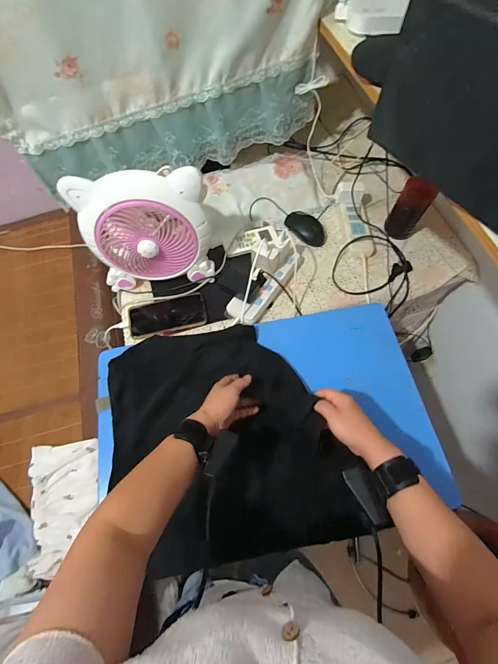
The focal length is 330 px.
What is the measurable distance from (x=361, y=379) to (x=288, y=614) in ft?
1.47

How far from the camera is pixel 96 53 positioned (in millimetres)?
569

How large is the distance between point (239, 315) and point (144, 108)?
0.46 meters

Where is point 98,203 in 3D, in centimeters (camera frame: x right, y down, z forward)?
(-25.7, -22.0, 56.1)

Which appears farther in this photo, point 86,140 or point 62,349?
point 62,349

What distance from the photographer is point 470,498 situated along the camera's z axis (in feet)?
2.99

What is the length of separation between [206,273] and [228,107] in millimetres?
357

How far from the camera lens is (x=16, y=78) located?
0.57 metres

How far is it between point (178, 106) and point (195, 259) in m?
0.32

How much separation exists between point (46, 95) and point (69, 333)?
0.65 meters

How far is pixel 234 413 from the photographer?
0.56m

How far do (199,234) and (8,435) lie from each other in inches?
30.97

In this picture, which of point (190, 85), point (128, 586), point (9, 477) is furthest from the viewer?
point (9, 477)

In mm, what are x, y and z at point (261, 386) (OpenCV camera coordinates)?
(23, 101, 607)

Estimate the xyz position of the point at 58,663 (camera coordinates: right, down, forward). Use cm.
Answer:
(-11.9, 20.7, 20.5)

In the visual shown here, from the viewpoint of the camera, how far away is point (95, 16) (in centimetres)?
52.6

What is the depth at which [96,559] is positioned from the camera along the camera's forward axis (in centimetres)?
30.0

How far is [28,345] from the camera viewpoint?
1.04 m

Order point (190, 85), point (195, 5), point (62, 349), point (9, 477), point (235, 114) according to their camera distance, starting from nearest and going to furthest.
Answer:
point (195, 5)
point (190, 85)
point (235, 114)
point (9, 477)
point (62, 349)

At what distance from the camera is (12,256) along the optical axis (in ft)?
3.74

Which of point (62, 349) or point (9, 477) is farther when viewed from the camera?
point (62, 349)

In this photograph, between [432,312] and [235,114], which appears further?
[432,312]

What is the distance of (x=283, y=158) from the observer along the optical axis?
84.6 cm
